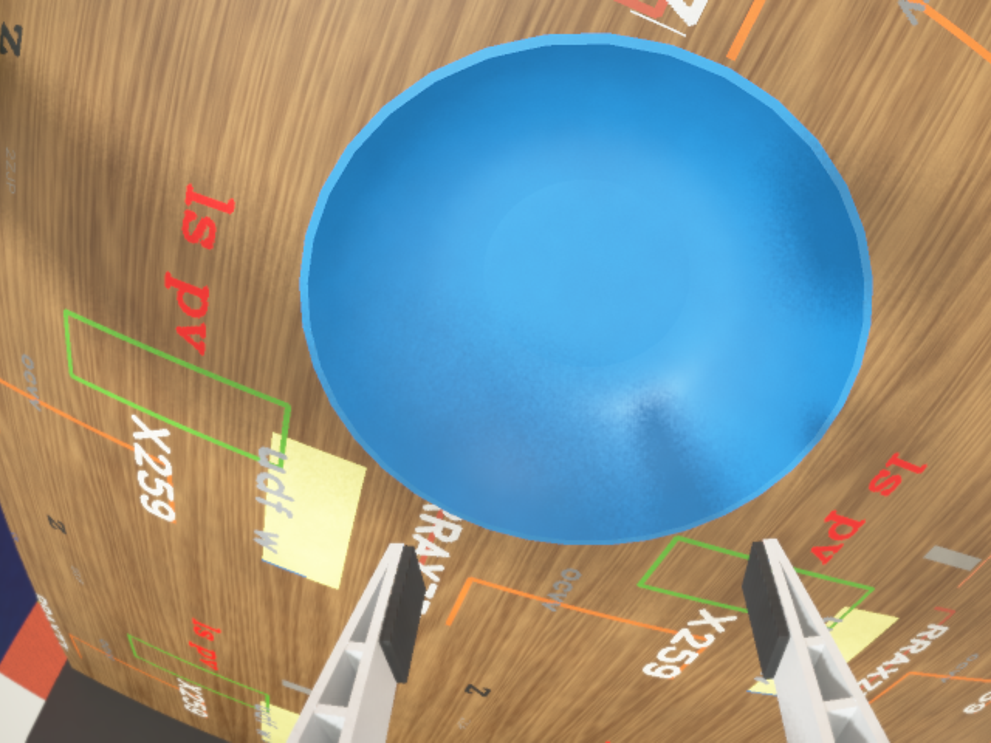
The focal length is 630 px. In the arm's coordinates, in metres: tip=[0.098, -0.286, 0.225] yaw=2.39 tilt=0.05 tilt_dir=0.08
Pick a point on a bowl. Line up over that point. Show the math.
Bowl: pixel (586, 290)
Spot straight below the gripper: (592, 264)
Error right in the image ≈ -0.002 m
Error up in the image ≈ -0.011 m
Image right, in the arm's axes = (cos(yaw), sin(yaw)) = (cos(2.39), sin(2.39)) = (-0.731, 0.683)
Image up, in the arm's axes = (-sin(yaw), cos(yaw)) = (-0.683, -0.731)
Move = error right × image right + error up × image up = -0.002 × (-0.731, 0.683) + (-0.011) × (-0.683, -0.731) = (0.009, 0.007) m
New position = tip + move = (0.098, -0.286) + (0.009, 0.007) = (0.107, -0.279) m
Distance to move = √(0.009² + 0.007²) = 0.011 m
Already lined up (within 0.02 m)? 0.011 < 0.02, so yes
